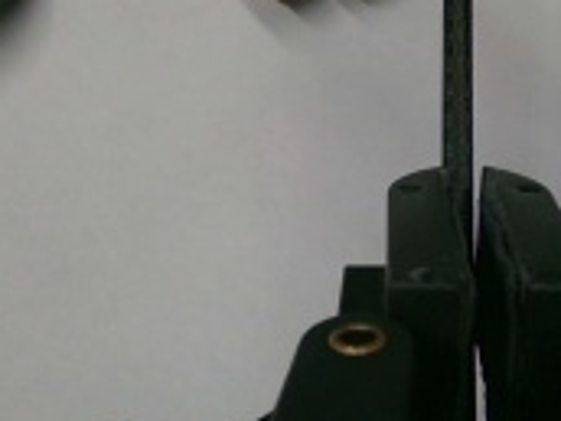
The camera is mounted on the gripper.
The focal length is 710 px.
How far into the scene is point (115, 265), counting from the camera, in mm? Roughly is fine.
170 millimeters.
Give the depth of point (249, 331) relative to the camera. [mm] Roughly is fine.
156 millimeters.
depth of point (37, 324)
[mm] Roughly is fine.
170 millimeters.
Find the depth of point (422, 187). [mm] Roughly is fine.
94 millimeters.
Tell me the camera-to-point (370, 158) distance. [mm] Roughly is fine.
164 millimeters.
